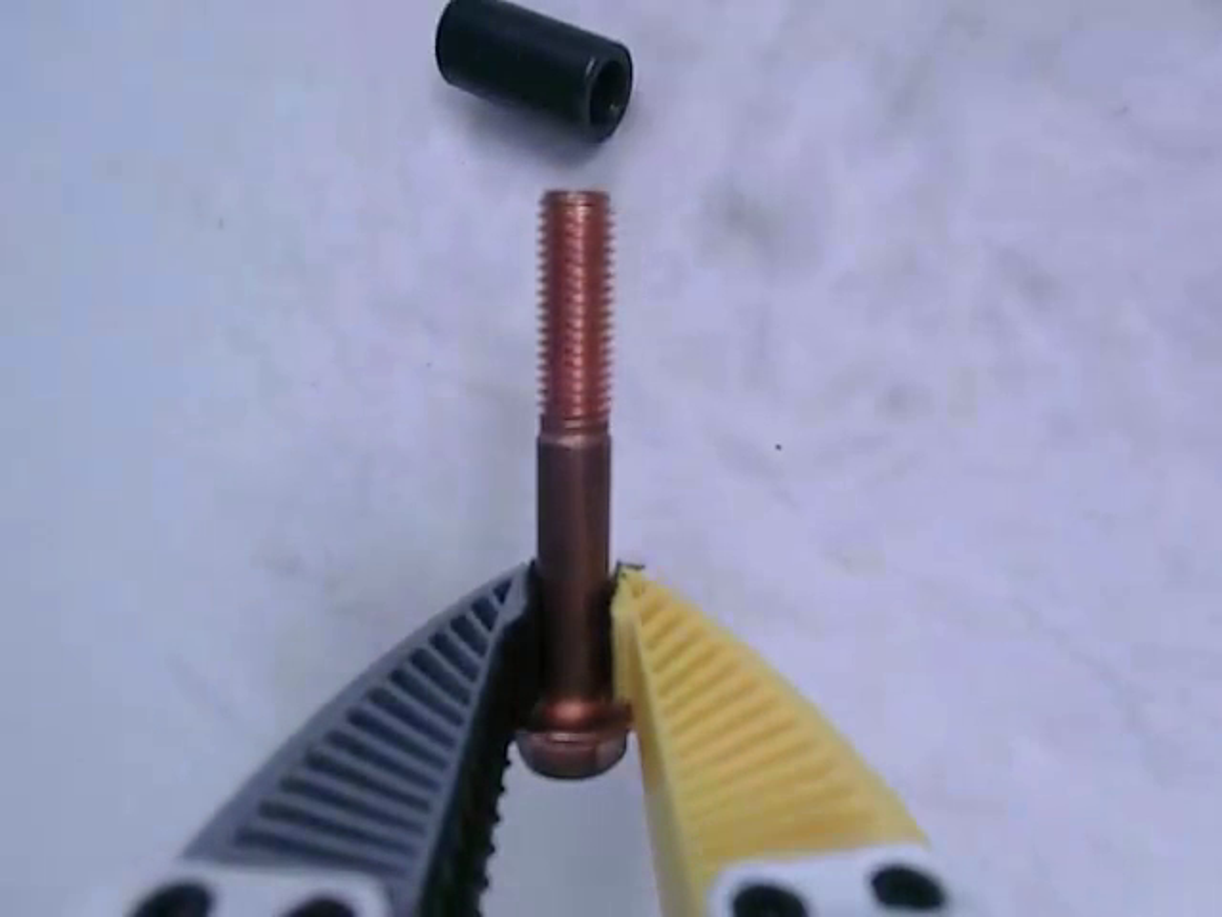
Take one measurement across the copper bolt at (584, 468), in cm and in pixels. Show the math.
Physical size ≈ 7.9 cm
Edges: (572, 776), (595, 192)
Size in the image = √((595 - 572)² + (776 - 192)²) = 584 px
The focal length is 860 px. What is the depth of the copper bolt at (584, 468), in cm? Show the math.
Distance from the camera = focal length × physical size / size in the image = 860 × 7.9 / 584 = 11.6 cm
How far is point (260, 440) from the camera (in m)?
0.205
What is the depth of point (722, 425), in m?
0.165
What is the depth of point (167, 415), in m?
0.216
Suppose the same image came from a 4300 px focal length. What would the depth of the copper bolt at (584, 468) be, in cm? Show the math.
Distance from the camera = focal length × physical size / size in the image = 4300 × 7.9 / 584 = 58.2 cm
